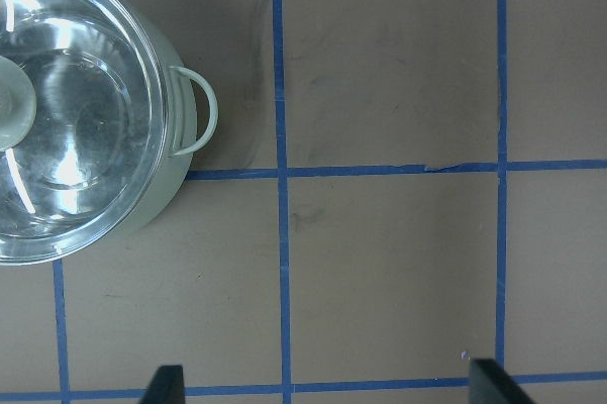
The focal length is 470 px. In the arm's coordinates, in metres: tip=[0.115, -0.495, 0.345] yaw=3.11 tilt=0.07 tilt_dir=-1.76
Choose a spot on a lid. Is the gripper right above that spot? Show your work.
Lid: at (65, 122)
Spot straight below the gripper: (297, 246)
Offset right in the picture ≈ -0.219 m
Offset up in the picture ≈ 0.129 m
Picture right, in the arm's axes = (cos(yaw), sin(yaw)) = (cos(3.11), sin(3.11)) = (-1.000, 0.032)
Picture up, in the arm's axes = (-sin(yaw), cos(yaw)) = (-0.032, -1.000)
Move = offset right · picture right + offset up · picture up = -0.219 · (-1.000, 0.032) + 0.129 · (-0.032, -1.000) = (0.215, -0.136) m
Goal = tip + move = (0.115, -0.495) + (0.215, -0.136) = (0.330, -0.631) m
Length of the move = √(0.215² + (-0.136)²) = 0.254 m
Lined up (within 0.02 m)? 0.254 ≥ 0.02, so no
